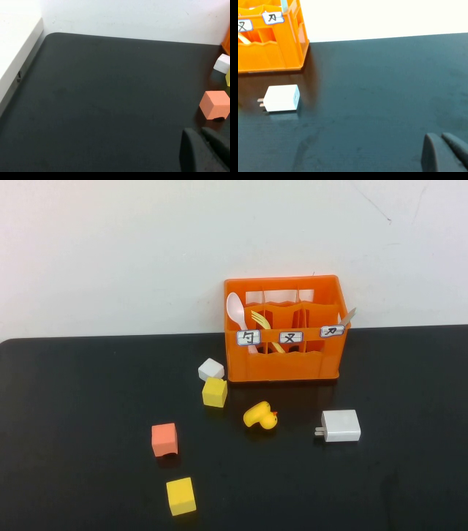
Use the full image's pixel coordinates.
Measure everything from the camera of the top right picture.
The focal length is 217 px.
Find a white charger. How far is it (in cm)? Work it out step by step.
Position in the image: (281, 98)
Opposite edges: (263, 99), (299, 97)
Span in the image = √((299 - 263)² + (99 - 97)²) = 36 px
Physical span ≈ 6.9 cm
Distance from the camera = focal length × physical span / span in the image = 217 × 6.9 / 36 = 41.6 cm
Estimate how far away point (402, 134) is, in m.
0.362
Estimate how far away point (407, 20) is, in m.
0.603
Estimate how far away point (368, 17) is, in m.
0.596
